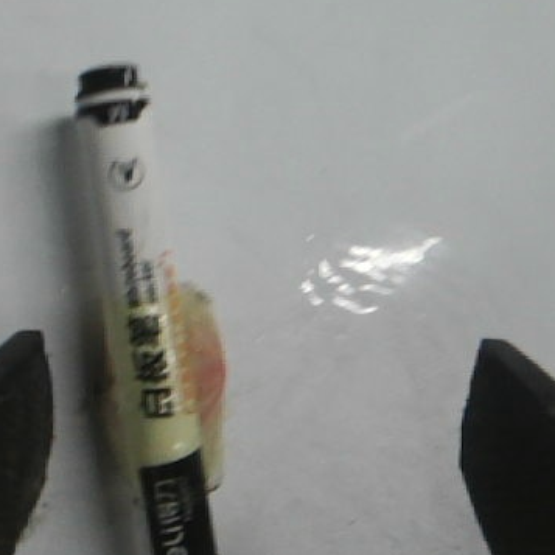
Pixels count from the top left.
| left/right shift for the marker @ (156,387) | left 2 cm |
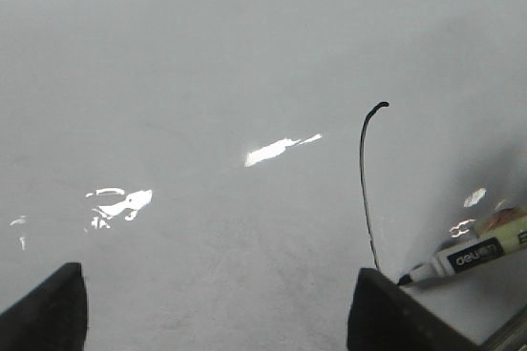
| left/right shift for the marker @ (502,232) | right 16 cm |
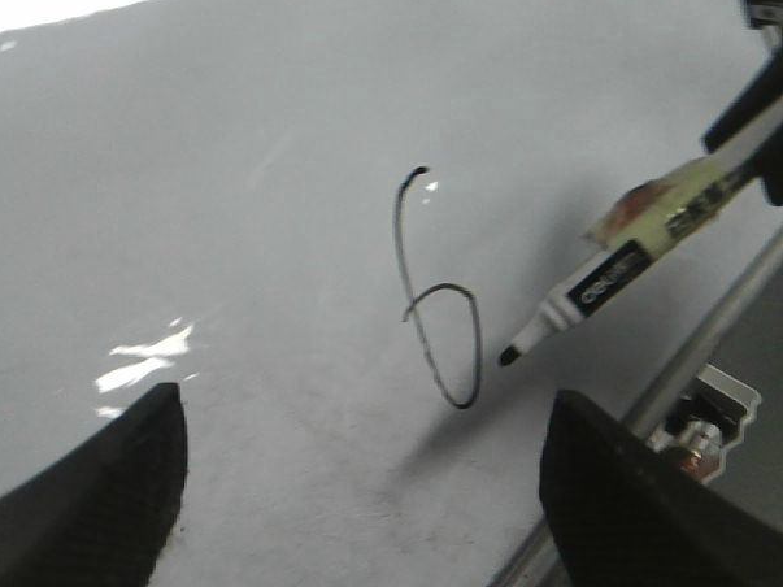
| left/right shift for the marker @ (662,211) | right 11 cm |
